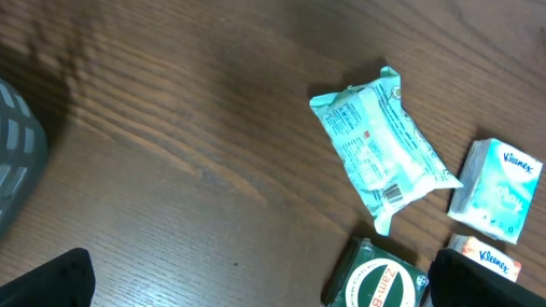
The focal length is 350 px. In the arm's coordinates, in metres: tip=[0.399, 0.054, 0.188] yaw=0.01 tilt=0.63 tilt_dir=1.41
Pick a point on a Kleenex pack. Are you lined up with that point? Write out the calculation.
Kleenex pack: at (501, 171)
Spot straight below the gripper: (228, 225)
Error right in the image ≈ 0.221 m
Error up in the image ≈ 0.045 m
Image right, in the arm's axes = (cos(yaw), sin(yaw)) = (cos(0.01), sin(0.01)) = (1.000, 0.010)
Image up, in the arm's axes = (-sin(yaw), cos(yaw)) = (-0.010, 1.000)
Move = error right * image right + error up * image up = 0.221 * (1.000, 0.010) + 0.045 * (-0.010, 1.000) = (0.221, 0.047) m
Goal = tip + move = (0.399, 0.054) + (0.221, 0.047) = (0.620, 0.101) m
Distance to move = sqrt(0.221^2 + 0.047^2) = 0.226 m
Lined up (within 0.02 m)? 0.226 >= 0.02, so no
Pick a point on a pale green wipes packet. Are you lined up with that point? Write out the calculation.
Pale green wipes packet: at (396, 170)
Spot straight below the gripper: (228, 225)
Error right in the image ≈ 0.128 m
Error up in the image ≈ 0.044 m
Image right, in the arm's axes = (cos(yaw), sin(yaw)) = (cos(0.01), sin(0.01)) = (1.000, 0.010)
Image up, in the arm's axes = (-sin(yaw), cos(yaw)) = (-0.010, 1.000)
Move = error right * image right + error up * image up = 0.128 * (1.000, 0.010) + 0.044 * (-0.010, 1.000) = (0.128, 0.045) m
Goal = tip + move = (0.399, 0.054) + (0.128, 0.045) = (0.527, 0.099) m
Distance to move = sqrt(0.128^2 + 0.045^2) = 0.136 m
Lined up (within 0.02 m)? 0.136 >= 0.02, so no
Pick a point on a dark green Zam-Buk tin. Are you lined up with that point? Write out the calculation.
Dark green Zam-Buk tin: at (372, 295)
Spot straight below the gripper: (228, 225)
Error right in the image ≈ 0.109 m
Error up in the image ≈ -0.052 m
Image right, in the arm's axes = (cos(yaw), sin(yaw)) = (cos(0.01), sin(0.01)) = (1.000, 0.010)
Image up, in the arm's axes = (-sin(yaw), cos(yaw)) = (-0.010, 1.000)
Move = error right * image right + error up * image up = 0.109 * (1.000, 0.010) + (-0.052) * (-0.010, 1.000) = (0.110, -0.051) m
Goal = tip + move = (0.399, 0.054) + (0.110, -0.051) = (0.509, 0.003) m
Distance to move = sqrt(0.110^2 + (-0.051)^2) = 0.121 m
Lined up (within 0.02 m)? 0.121 >= 0.02, so no
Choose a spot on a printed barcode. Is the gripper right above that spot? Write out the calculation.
Printed barcode: at (391, 193)
Spot straight below the gripper: (228, 225)
Error right in the image ≈ 0.125 m
Error up in the image ≈ 0.026 m
Image right, in the arm's axes = (cos(yaw), sin(yaw)) = (cos(0.01), sin(0.01)) = (1.000, 0.010)
Image up, in the arm's axes = (-sin(yaw), cos(yaw)) = (-0.010, 1.000)
Move = error right * image right + error up * image up = 0.125 * (1.000, 0.010) + 0.026 * (-0.010, 1.000) = (0.125, 0.027) m
Goal = tip + move = (0.399, 0.054) + (0.125, 0.027) = (0.524, 0.081) m
Distance to move = sqrt(0.125^2 + 0.027^2) = 0.128 m
Lined up (within 0.02 m)? 0.128 >= 0.02, so no
